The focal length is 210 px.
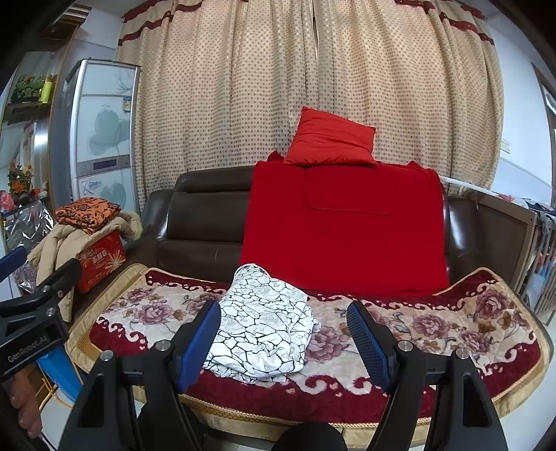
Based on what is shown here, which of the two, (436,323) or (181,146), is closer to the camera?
(436,323)

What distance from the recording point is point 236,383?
0.38 m

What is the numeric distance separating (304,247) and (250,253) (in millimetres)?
208

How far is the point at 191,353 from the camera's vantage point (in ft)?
0.25

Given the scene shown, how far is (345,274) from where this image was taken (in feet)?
2.47

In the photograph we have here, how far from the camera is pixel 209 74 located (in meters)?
0.87

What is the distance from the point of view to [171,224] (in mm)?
965

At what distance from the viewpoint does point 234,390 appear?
367 millimetres

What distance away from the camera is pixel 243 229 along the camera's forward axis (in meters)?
0.86

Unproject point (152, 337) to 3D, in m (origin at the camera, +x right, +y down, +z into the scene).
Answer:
(-0.361, 0.262, 0.476)

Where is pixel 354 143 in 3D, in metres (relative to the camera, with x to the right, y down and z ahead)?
(0.345, -0.472, 0.883)

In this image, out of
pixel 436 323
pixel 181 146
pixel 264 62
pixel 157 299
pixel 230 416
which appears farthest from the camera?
pixel 181 146

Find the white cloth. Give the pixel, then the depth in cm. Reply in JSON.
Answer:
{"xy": [262, 330], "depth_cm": 42.0}

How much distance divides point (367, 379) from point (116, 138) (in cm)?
155.0

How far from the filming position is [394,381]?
6.0cm

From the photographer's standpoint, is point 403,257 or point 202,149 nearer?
point 403,257

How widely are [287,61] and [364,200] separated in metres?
0.83

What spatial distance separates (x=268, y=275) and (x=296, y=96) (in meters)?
0.89
